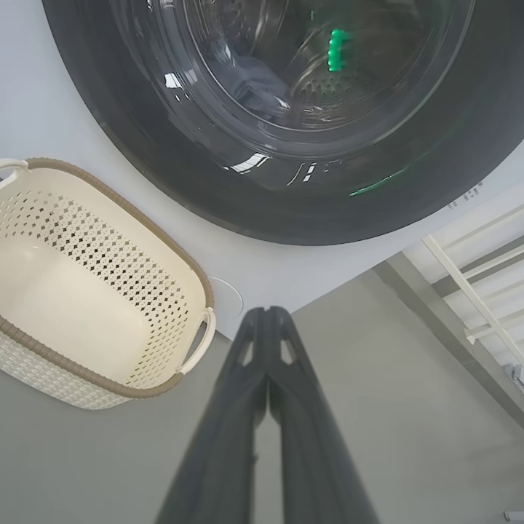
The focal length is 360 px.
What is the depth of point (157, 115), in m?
0.365
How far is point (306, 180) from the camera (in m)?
0.397
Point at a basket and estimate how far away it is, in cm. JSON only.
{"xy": [71, 295], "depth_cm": 48.7}
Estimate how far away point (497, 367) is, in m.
1.791
